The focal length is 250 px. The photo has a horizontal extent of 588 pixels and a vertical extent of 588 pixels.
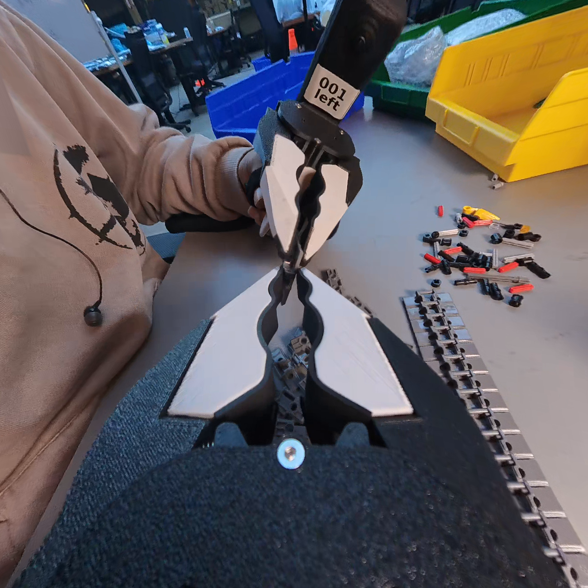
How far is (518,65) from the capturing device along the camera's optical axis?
35.8 cm

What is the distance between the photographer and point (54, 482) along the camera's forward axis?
186mm

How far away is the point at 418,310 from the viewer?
208 mm

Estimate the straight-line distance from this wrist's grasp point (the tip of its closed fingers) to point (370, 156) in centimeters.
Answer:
35.5

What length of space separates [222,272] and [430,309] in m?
0.224

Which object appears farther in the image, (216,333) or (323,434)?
(323,434)

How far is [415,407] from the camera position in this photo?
65 mm

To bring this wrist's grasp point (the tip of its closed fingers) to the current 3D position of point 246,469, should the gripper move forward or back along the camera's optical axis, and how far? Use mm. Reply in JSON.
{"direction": "back", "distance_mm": 103}

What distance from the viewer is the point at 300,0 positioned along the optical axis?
6.516 feet

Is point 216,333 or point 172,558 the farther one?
point 216,333

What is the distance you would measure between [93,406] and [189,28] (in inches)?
211.56

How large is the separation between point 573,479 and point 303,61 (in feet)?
2.623

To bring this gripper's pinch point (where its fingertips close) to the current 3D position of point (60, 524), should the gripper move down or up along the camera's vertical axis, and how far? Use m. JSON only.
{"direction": "down", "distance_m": 0.056}

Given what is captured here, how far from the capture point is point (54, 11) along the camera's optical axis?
1867mm

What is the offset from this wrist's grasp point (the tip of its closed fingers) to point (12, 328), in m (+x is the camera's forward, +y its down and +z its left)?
(0.022, 0.039, 0.200)

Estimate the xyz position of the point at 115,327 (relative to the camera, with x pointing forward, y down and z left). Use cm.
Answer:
(22.8, 3.1, 16.5)

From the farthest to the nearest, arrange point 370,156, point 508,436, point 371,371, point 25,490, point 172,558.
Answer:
point 370,156 > point 25,490 > point 508,436 > point 371,371 > point 172,558

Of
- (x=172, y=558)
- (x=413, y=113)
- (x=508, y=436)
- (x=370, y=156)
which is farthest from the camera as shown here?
(x=413, y=113)

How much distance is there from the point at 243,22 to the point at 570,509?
267.98 inches

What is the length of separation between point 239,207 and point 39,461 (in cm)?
29.3

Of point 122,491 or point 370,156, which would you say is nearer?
point 122,491

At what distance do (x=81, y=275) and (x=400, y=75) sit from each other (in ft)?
1.898

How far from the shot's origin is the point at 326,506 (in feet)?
0.145

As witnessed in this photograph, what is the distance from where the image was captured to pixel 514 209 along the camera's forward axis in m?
0.263

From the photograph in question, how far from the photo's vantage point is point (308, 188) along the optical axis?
0.198 m

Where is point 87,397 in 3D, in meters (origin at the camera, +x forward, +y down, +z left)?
(0.209, 0.088, 0.176)

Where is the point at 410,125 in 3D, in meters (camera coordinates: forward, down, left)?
(0.452, -0.309, -0.214)
